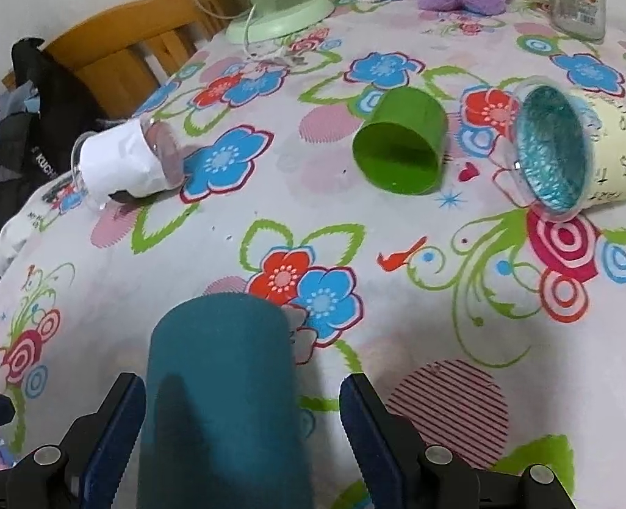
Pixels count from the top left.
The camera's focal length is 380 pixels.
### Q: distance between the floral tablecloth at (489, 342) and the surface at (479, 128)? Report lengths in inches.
6.3 inches

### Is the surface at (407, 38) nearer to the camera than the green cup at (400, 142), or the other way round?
the green cup at (400, 142)

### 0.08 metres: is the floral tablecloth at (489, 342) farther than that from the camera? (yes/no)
yes

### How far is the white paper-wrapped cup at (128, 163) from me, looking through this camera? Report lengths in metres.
0.250 metres

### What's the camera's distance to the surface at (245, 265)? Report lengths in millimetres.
224 millimetres

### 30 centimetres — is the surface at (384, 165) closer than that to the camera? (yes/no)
yes

